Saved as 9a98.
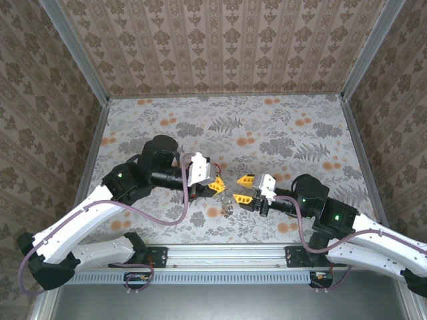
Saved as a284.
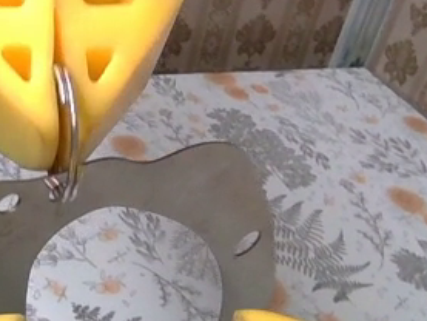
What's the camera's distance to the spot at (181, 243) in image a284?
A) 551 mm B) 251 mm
A)
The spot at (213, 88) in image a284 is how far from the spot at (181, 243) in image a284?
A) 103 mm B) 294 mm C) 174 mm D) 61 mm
B)
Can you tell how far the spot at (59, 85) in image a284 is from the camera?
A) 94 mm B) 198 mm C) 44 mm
A)
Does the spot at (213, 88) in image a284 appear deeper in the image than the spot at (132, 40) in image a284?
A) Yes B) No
A)
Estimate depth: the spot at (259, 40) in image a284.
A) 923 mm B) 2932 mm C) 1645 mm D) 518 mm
A)
